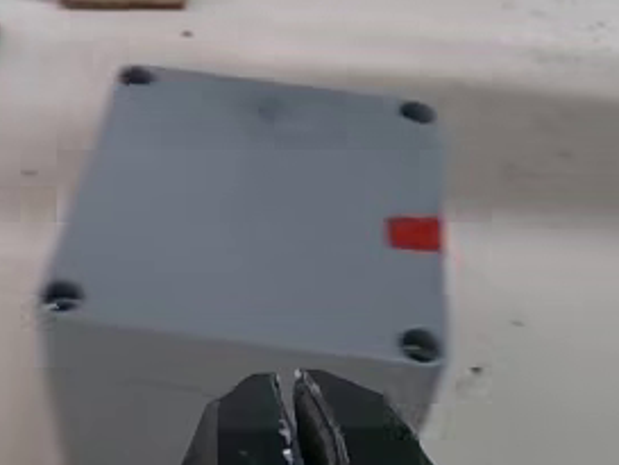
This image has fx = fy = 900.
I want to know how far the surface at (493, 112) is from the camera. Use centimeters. 29.7 cm.
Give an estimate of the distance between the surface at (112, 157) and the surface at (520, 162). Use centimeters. 14.9 cm.
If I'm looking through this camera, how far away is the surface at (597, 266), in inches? 10.0 in.
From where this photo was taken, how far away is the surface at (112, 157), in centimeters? 17.1 cm.
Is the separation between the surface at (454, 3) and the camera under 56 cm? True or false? True.
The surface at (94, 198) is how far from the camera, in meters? 0.162 m.
